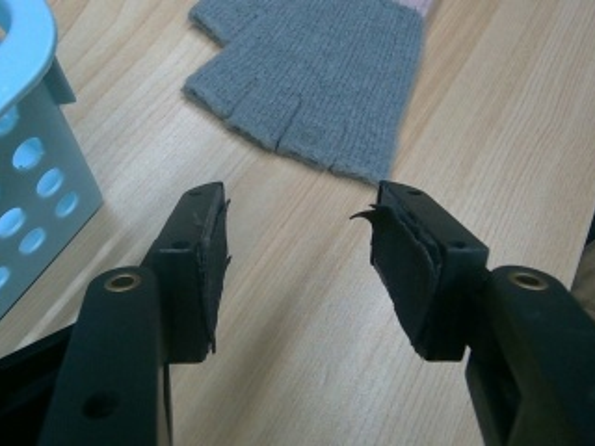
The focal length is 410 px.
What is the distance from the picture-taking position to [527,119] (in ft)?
0.660

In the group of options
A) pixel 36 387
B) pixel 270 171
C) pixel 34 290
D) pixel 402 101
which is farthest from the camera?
pixel 402 101

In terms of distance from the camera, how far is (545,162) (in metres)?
0.193

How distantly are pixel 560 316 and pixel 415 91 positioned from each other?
155 mm

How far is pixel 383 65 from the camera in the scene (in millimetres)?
191

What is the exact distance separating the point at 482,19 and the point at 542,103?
59mm

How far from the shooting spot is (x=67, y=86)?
0.316ft

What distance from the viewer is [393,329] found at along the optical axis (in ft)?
0.493

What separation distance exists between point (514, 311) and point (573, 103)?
0.636ft

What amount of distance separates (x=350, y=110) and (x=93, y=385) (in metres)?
0.154

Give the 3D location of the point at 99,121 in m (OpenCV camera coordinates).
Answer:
(-0.083, -0.042, 0.164)

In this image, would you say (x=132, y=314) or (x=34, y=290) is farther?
(x=34, y=290)

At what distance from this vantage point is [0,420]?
58 millimetres

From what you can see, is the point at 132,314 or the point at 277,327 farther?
the point at 277,327

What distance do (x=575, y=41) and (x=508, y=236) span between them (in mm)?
136

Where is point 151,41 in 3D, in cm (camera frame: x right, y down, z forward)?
(-6.8, -8.5, 18.5)

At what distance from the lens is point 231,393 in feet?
0.435

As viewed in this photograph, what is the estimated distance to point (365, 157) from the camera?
17.2cm

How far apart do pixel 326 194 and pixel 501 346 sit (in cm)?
10.7

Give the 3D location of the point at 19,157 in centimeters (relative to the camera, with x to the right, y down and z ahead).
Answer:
(-6.9, -1.6, 9.6)

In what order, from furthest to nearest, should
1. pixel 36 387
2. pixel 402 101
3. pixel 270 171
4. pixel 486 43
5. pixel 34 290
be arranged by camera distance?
pixel 486 43, pixel 402 101, pixel 270 171, pixel 34 290, pixel 36 387

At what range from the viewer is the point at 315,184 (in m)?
0.169

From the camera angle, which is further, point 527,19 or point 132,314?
point 527,19
